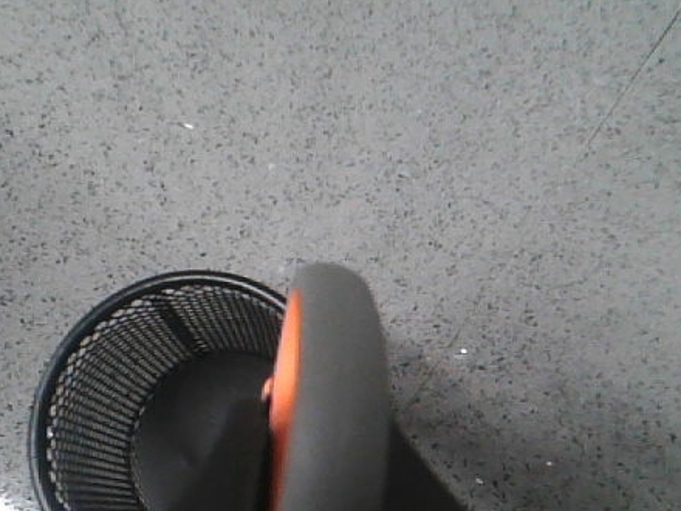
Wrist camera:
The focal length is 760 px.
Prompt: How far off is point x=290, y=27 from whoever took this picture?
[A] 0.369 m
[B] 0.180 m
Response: A

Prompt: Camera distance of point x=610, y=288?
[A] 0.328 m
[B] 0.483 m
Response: A

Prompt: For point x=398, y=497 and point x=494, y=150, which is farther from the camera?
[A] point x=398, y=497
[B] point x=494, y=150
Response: B

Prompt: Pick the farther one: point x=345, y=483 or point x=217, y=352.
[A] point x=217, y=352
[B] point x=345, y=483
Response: A

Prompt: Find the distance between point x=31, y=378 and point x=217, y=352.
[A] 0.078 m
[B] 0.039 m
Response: A

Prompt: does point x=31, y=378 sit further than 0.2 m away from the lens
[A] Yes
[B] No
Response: A

